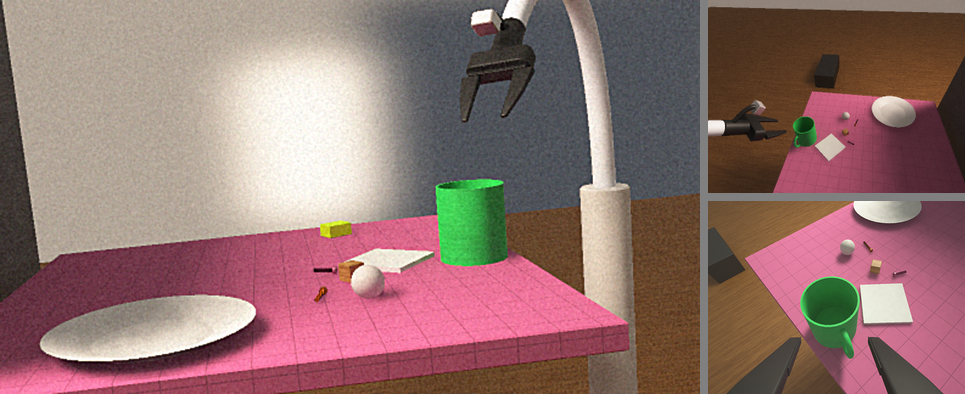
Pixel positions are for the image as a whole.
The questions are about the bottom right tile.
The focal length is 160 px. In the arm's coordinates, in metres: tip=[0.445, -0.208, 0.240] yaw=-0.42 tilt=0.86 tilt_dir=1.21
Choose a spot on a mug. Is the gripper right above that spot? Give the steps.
Mug: at (832, 310)
Where the gripper would land if it went straight down: (841, 374)
Offset right in the picture: about -0.017 m
Offset up in the picture: about 0.126 m
Picture right, in the arm's axes = (cos(yaw), sin(yaw)) = (cos(-0.42), sin(-0.42)) = (0.913, -0.408)
Picture up, in the arm's axes = (-sin(yaw), cos(yaw)) = (0.408, 0.913)
Move = offset right * picture right + offset up * picture up = -0.017 * (0.913, -0.408) + 0.126 * (0.408, 0.913) = (0.036, 0.122) m
New position = tip + move = (0.445, -0.208) + (0.036, 0.122) = (0.481, -0.086) m
Length of the move = sqrt(0.036^2 + 0.122^2) = 0.127 m
Lined up (within 0.02 m)? 0.127 >= 0.02, so no
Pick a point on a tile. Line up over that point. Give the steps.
Tile: at (885, 304)
Where the gripper would land if it went straight down: (841, 374)
Offset right in the picture: about 0.097 m
Offset up in the picture: about 0.134 m
Picture right, in the arm's axes = (cos(yaw), sin(yaw)) = (cos(-0.42), sin(-0.42)) = (0.913, -0.408)
Picture up, in the arm's axes = (-sin(yaw), cos(yaw)) = (0.408, 0.913)
Move = offset right * picture right + offset up * picture up = 0.097 * (0.913, -0.408) + 0.134 * (0.408, 0.913) = (0.143, 0.083) m
New position = tip + move = (0.445, -0.208) + (0.143, 0.083) = (0.588, -0.125) m
Length of the move = sqrt(0.143^2 + 0.083^2) = 0.165 m
Lined up already (within 0.02 m)? 0.165 >= 0.02, so no
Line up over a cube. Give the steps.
Cube: at (876, 266)
Where the gripper would land if it went straight down: (841, 374)
Offset right in the picture: about 0.089 m
Offset up in the picture: about 0.229 m
Picture right, in the arm's axes = (cos(yaw), sin(yaw)) = (cos(-0.42), sin(-0.42)) = (0.913, -0.408)
Picture up, in the arm's axes = (-sin(yaw), cos(yaw)) = (0.408, 0.913)
Move = offset right * picture right + offset up * picture up = 0.089 * (0.913, -0.408) + 0.229 * (0.408, 0.913) = (0.175, 0.173) m
New position = tip + move = (0.445, -0.208) + (0.175, 0.173) = (0.620, -0.035) m
Length of the move = sqrt(0.175^2 + 0.173^2) = 0.246 m
Lined up already (within 0.02 m)? 0.246 >= 0.02, so no
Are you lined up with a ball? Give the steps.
Ball: at (847, 247)
Where the gripper would land if it went straight down: (841, 374)
Offset right in the picture: about 0.024 m
Offset up in the picture: about 0.292 m
Picture right, in the arm's axes = (cos(yaw), sin(yaw)) = (cos(-0.42), sin(-0.42)) = (0.913, -0.408)
Picture up, in the arm's axes = (-sin(yaw), cos(yaw)) = (0.408, 0.913)
Move = offset right * picture right + offset up * picture up = 0.024 * (0.913, -0.408) + 0.292 * (0.408, 0.913) = (0.141, 0.257) m
New position = tip + move = (0.445, -0.208) + (0.141, 0.257) = (0.586, 0.049) m
Length of the move = sqrt(0.141^2 + 0.257^2) = 0.293 m
Lined up (within 0.02 m)? 0.293 >= 0.02, so no
